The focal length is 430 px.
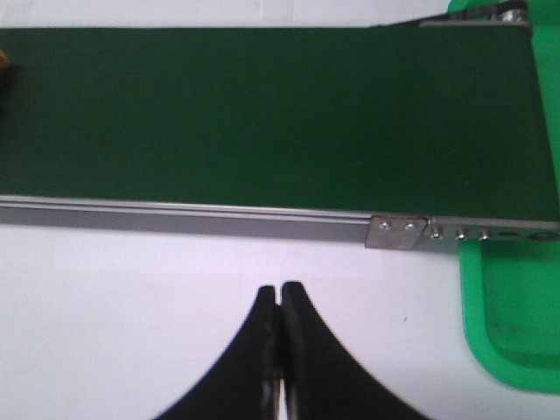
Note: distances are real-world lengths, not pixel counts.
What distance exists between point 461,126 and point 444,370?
0.539 feet

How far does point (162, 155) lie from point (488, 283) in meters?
0.246

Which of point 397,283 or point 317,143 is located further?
point 397,283

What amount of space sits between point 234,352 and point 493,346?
245 millimetres

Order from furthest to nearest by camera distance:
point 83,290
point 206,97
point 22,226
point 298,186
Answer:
1. point 22,226
2. point 83,290
3. point 206,97
4. point 298,186

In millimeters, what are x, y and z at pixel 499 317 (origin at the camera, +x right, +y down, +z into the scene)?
(149, 80, 298)

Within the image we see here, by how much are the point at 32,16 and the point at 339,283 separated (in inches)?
15.94

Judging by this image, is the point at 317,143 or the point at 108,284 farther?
the point at 108,284

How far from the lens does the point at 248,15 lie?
1.380ft

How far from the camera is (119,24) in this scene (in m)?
0.425

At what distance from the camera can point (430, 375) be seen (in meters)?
0.292

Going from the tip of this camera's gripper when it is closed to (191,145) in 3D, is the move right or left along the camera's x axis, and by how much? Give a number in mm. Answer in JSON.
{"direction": "left", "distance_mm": 64}

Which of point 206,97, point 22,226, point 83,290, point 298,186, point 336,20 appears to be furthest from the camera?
point 336,20

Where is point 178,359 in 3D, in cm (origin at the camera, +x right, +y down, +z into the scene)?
(-7.6, 11.4, 30.9)

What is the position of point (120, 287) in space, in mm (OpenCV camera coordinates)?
(-126, 67, 332)

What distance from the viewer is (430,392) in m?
0.288

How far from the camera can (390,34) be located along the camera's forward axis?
1.033 feet

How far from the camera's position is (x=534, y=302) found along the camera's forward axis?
0.300 m

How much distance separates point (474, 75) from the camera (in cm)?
29.8

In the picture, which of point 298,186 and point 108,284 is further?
point 108,284

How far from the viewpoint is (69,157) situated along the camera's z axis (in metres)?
0.299

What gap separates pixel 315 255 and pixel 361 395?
264mm

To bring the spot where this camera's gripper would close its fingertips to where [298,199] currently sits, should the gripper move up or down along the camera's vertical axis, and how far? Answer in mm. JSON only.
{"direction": "up", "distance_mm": 32}

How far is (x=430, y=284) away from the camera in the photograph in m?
0.314

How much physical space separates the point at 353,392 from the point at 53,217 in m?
0.353

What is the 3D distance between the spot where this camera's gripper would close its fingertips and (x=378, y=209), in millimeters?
163

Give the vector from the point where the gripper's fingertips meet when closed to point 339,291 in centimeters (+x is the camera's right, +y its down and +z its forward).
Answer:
(4.1, 3.6, 20.1)
